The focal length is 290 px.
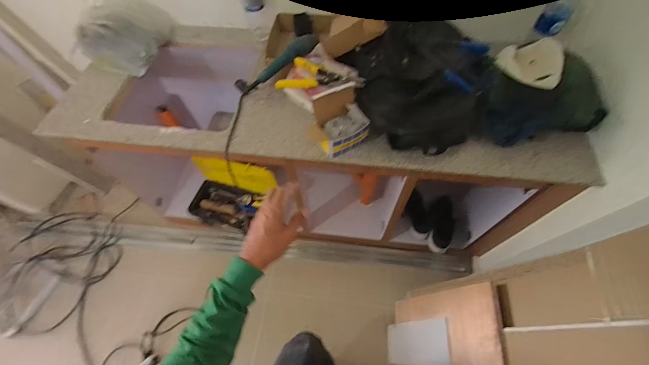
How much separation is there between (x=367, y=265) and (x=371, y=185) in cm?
41.5

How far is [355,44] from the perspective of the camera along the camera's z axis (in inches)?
32.94

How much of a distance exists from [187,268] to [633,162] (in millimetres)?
1936

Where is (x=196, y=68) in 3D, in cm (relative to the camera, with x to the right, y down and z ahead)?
(-60.8, -54.0, 136.0)

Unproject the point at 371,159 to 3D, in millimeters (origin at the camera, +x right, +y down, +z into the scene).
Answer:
(132, -64, 807)

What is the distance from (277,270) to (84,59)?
114.9 centimetres

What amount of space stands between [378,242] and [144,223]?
1.339 metres

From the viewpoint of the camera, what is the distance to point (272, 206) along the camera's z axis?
1.687ft

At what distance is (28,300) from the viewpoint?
55.45 inches

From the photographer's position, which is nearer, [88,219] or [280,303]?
[280,303]

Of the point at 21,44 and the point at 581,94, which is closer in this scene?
the point at 581,94

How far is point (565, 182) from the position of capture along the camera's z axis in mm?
793

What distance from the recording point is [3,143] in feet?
4.622

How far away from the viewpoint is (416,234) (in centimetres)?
143.4

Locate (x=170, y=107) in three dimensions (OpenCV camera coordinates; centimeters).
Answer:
(-75.5, -37.1, 141.0)

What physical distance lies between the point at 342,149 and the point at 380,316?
100.5cm

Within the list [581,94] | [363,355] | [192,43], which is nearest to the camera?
[581,94]

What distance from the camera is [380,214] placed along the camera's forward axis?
1495 mm

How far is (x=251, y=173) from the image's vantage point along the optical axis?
1.317 meters

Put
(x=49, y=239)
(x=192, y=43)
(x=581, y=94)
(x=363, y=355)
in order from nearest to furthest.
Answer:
(x=581, y=94) → (x=192, y=43) → (x=363, y=355) → (x=49, y=239)

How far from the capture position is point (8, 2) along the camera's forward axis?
1.123m

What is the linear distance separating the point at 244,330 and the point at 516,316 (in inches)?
44.12

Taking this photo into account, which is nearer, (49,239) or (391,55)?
(391,55)
